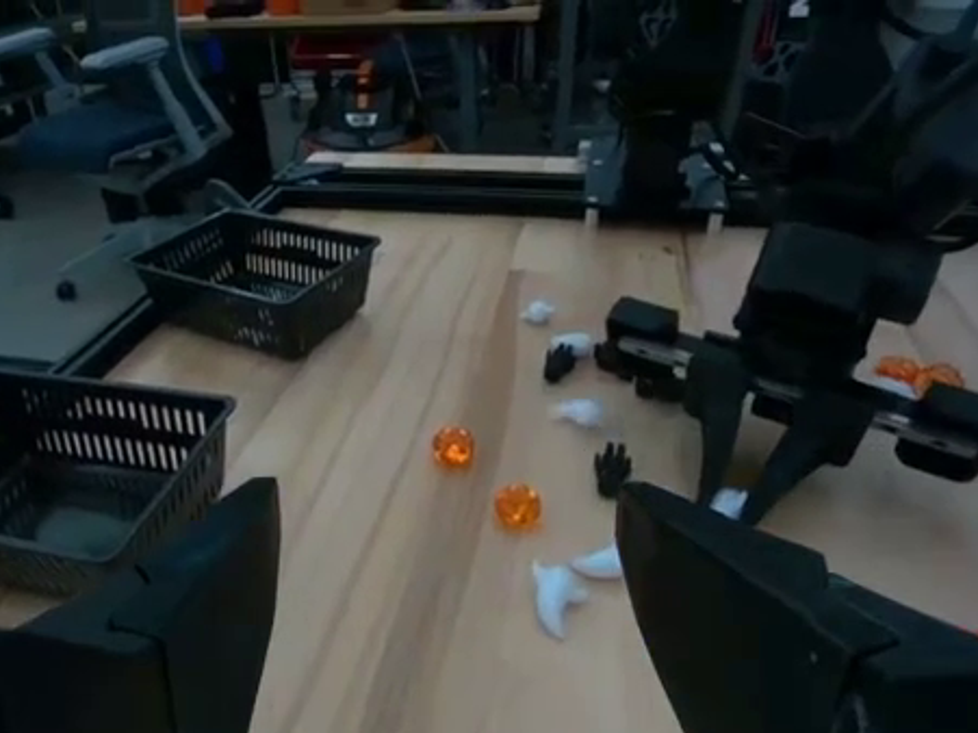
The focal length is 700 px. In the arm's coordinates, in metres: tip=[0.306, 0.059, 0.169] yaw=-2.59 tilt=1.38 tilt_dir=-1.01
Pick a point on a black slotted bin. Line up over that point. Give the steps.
Black slotted bin: at (57, 452)
Spot straight below the gripper: below the picture
Gap right in the picture: about -0.224 m
Gap up in the picture: about 0.240 m
Picture right, in the arm's axes = (cos(yaw), sin(yaw)) = (cos(-2.59), sin(-2.59)) = (-0.852, -0.524)
Picture up, in the arm's axes = (-sin(yaw), cos(yaw)) = (0.524, -0.852)
Move = gap right * picture right + gap up * picture up = -0.224 * (-0.852, -0.524) + 0.240 * (0.524, -0.852) = (0.317, -0.087) m
Target = tip + move = (0.306, 0.059) + (0.317, -0.087) = (0.623, -0.028) m
Length of the move = sqrt(0.317^2 + (-0.087)^2) = 0.329 m
Lined up before the move (within 0.02 m)? 0.329 >= 0.02, so no
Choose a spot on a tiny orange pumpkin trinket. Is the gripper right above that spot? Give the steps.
Tiny orange pumpkin trinket: at (515, 499)
Spot straight below the gripper: below the picture
Gap right in the picture: about 0.031 m
Gap up in the picture: about 0.189 m
Picture right, in the arm's axes = (cos(yaw), sin(yaw)) = (cos(-2.59), sin(-2.59)) = (-0.852, -0.524)
Picture up, in the arm's axes = (-sin(yaw), cos(yaw)) = (0.524, -0.852)
Move = gap right * picture right + gap up * picture up = 0.031 * (-0.852, -0.524) + 0.189 * (0.524, -0.852) = (0.073, -0.177) m
Target = tip + move = (0.306, 0.059) + (0.073, -0.177) = (0.379, -0.118) m
Length of the move = sqrt(0.073^2 + (-0.177)^2) = 0.191 m
Lined up (within 0.02 m)? 0.191 >= 0.02, so no
